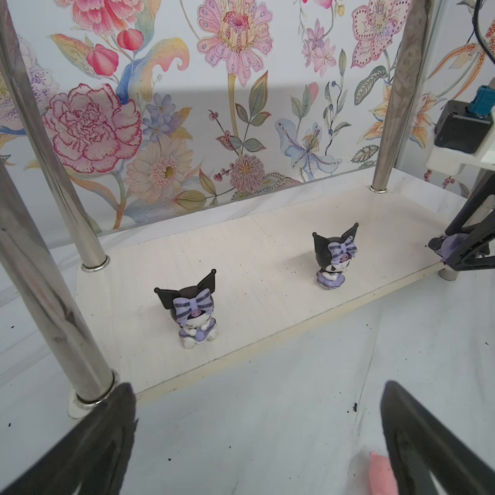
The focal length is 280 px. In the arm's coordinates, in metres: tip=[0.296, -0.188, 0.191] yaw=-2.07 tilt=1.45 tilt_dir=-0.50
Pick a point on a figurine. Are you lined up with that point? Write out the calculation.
Figurine: at (189, 303)
Spot straight below the gripper: below the image
Offset right in the image ~ -0.052 m
Offset up in the image ~ 0.110 m
Image right, in the arm's axes = (cos(yaw), sin(yaw)) = (cos(-2.07), sin(-2.07)) = (-0.479, -0.878)
Image up, in the arm's axes = (-sin(yaw), cos(yaw)) = (0.878, -0.479)
Move = offset right * image right + offset up * image up = -0.052 * (-0.479, -0.878) + 0.110 * (0.878, -0.479) = (0.121, -0.007) m
New position = tip + move = (0.296, -0.188) + (0.121, -0.007) = (0.417, -0.195) m
Length of the move = sqrt(0.121**2 + (-0.007)**2) = 0.121 m
Lined up (within 0.02 m)? 0.121 >= 0.02, so no
